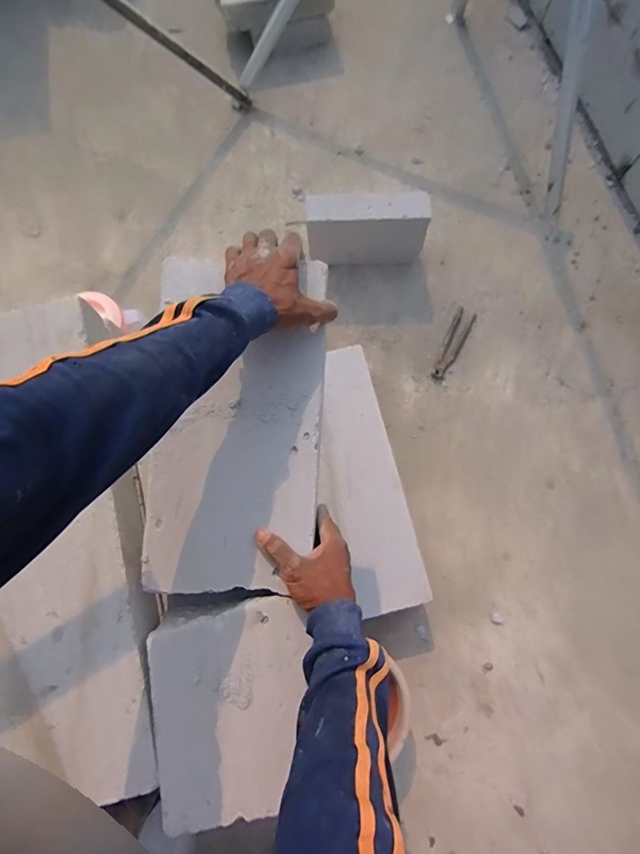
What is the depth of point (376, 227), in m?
1.104
